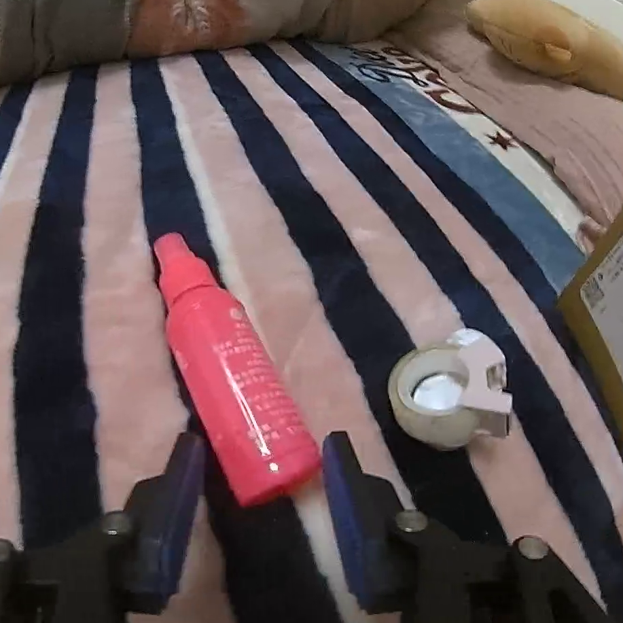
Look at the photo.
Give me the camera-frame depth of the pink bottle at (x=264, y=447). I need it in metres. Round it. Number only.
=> 0.12
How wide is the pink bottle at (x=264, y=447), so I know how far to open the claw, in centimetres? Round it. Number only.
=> 3
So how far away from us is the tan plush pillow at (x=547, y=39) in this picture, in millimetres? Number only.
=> 271
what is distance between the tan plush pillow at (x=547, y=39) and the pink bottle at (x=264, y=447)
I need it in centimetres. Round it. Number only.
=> 48
